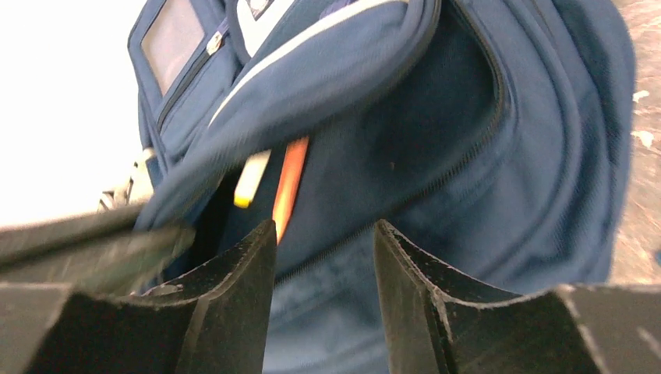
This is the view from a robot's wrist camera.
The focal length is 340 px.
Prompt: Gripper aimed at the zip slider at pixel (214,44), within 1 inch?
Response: No.

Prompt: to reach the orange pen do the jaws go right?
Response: No.

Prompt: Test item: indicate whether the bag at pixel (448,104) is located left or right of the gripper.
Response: right

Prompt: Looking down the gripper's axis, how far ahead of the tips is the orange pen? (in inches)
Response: 2.4

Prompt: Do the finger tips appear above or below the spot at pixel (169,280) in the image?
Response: Above.

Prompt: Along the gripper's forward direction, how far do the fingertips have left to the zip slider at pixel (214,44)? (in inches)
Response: 6.8

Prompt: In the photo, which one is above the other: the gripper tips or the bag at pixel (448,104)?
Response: The bag at pixel (448,104).

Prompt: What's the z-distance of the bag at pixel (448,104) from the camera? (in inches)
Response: 5.5

